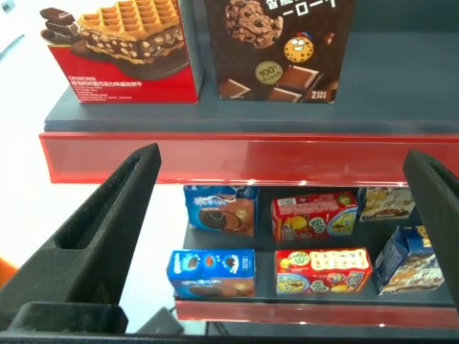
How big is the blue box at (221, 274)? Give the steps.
True size: about 13.1 cm
Edge pixels: (168, 274), (254, 274)
Size in the image = 254 - 168 = 86 px
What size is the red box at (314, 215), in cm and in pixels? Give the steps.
True size: about 14.5 cm
Edge pixels: (271, 221), (356, 211)
Size in the image = sqrt((356 - 271)^2 + (221 - 211)^2) = 86 px
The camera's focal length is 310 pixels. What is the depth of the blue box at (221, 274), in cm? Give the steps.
Distance from the camera = focal length * true size / size in the image = 310 * 13.1 / 86 = 47.2 cm
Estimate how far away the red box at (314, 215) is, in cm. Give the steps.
Distance from the camera = focal length * true size / size in the image = 310 * 14.5 / 86 = 52.3 cm
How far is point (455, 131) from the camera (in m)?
0.222
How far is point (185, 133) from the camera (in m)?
0.228
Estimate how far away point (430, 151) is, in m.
0.222
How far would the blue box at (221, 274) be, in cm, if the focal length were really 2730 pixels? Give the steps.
Distance from the camera = focal length * true size / size in the image = 2730 * 13.1 / 86 = 415.8 cm
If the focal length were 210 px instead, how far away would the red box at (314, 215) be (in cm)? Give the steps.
Distance from the camera = focal length * true size / size in the image = 210 * 14.5 / 86 = 35.4 cm
